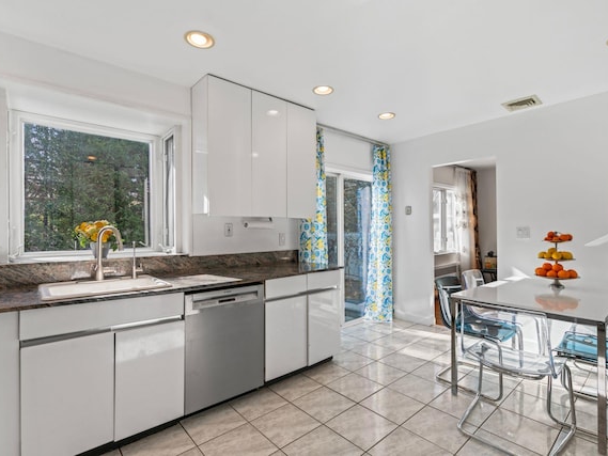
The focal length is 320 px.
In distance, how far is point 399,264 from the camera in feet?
14.4

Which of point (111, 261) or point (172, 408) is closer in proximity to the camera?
point (172, 408)

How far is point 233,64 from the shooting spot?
2344mm

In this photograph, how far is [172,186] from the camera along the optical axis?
283 centimetres

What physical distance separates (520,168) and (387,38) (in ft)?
7.29

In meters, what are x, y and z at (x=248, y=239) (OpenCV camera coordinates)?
(-0.54, 0.11, 3.15)

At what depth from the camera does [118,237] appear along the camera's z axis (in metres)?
2.23

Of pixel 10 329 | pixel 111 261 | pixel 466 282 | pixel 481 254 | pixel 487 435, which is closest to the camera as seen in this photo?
pixel 10 329

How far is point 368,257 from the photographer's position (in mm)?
4446

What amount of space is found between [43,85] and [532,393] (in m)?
4.06

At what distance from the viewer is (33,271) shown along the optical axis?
82.5 inches

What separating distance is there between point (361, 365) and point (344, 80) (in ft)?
8.14

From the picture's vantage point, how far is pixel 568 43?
2030 millimetres

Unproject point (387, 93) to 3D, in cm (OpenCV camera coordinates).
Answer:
(74, -119, 282)

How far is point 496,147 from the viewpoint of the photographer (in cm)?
346

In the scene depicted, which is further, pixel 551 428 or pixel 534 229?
pixel 534 229

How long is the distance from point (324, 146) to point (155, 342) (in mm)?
2696

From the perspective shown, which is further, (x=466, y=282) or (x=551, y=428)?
(x=466, y=282)

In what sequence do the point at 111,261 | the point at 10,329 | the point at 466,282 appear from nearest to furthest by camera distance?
the point at 10,329, the point at 111,261, the point at 466,282

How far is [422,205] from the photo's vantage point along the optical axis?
4.13 metres

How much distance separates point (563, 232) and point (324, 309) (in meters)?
2.41

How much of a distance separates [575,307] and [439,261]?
3845 millimetres

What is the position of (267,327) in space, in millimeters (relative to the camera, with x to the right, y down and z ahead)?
(-274, 757, 2456)
